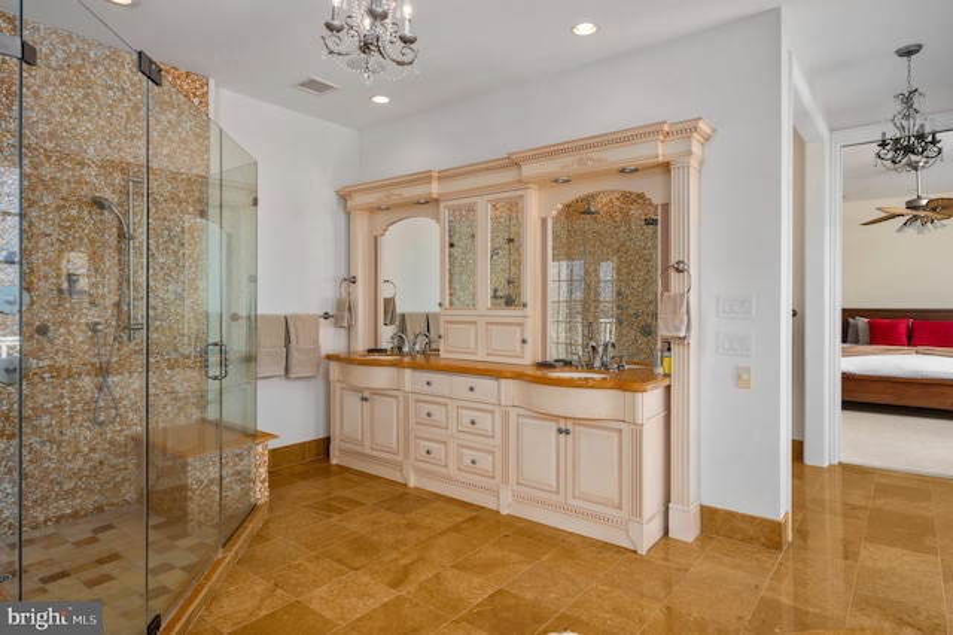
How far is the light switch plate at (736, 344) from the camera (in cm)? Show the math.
Opposite edges: (715, 343), (753, 345)
Physical span: about 19.9 cm
Apparent span = sqrt((753 - 715)^2 + (345 - 343)^2) = 38 px
Focal length: about 570 px
Depth = focal length * physical span / apparent span = 570 * 19.9 / 38 = 298.5 cm
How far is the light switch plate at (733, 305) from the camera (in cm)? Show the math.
Opposite edges: (716, 307), (754, 307)
Physical span: about 20.4 cm
Apparent span = 754 - 716 = 38 px
Depth = focal length * physical span / apparent span = 570 * 20.4 / 38 = 306.0 cm
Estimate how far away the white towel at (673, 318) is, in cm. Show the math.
Opposite edges: (673, 292), (673, 339)
Physical span: about 25.3 cm
Apparent span = 339 - 292 = 47 px
Depth = focal length * physical span / apparent span = 570 * 25.3 / 47 = 306.8 cm
